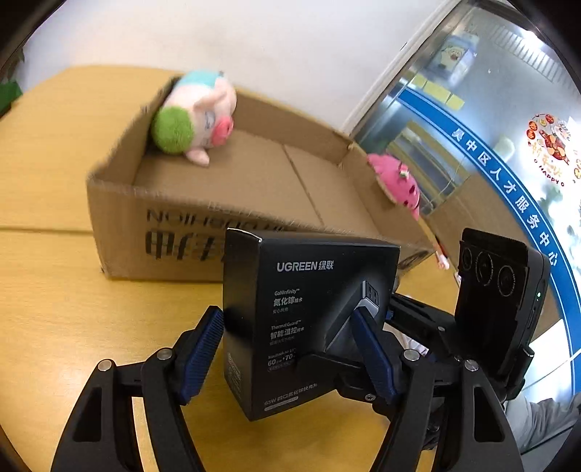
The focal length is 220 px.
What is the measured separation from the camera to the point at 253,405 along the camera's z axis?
102 mm

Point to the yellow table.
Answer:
[55, 309]

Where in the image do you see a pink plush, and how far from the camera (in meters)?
(398, 182), 0.541 meters

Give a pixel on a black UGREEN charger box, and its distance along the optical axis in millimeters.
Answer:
(301,320), 103 millimeters

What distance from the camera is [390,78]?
0.788 meters

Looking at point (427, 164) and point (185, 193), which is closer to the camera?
point (185, 193)

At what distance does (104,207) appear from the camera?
0.310 ft

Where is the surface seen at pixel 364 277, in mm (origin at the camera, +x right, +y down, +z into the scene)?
(43, 15, 119)

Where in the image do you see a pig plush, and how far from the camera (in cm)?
(196, 116), 22.0 cm

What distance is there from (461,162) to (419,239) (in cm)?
64.6

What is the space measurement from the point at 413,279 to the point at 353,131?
94.5 centimetres

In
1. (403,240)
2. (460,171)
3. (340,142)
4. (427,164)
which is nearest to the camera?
(403,240)

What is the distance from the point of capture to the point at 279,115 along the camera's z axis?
402 mm

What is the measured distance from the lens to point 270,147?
0.411 meters

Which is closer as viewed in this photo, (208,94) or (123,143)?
(123,143)

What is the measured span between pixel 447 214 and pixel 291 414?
902 millimetres

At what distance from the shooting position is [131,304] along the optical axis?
5.52 inches

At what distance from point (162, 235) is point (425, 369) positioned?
0.156m

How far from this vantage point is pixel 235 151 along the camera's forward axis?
0.334 meters

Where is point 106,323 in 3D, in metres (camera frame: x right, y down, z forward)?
(-0.134, 0.054, 0.120)

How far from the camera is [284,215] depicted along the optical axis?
0.295 m

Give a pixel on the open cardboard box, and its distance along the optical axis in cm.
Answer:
(120, 225), 10.9 cm
